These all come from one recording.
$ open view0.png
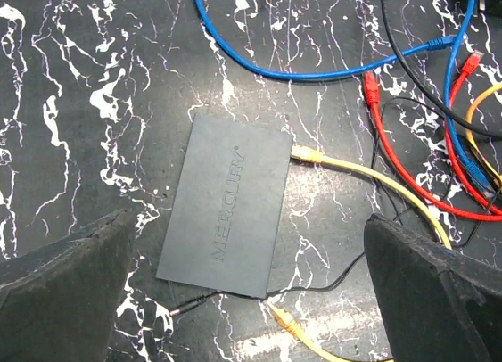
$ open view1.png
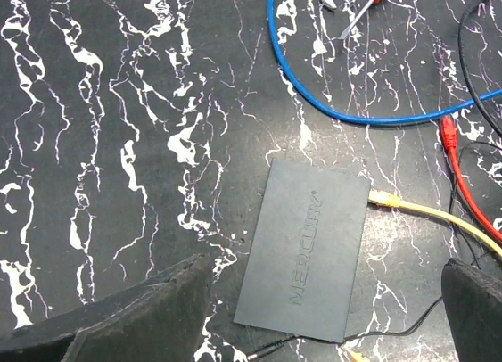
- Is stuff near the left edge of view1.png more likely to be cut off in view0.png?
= yes
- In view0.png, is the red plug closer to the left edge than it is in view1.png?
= yes
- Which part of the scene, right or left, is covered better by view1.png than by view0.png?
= left
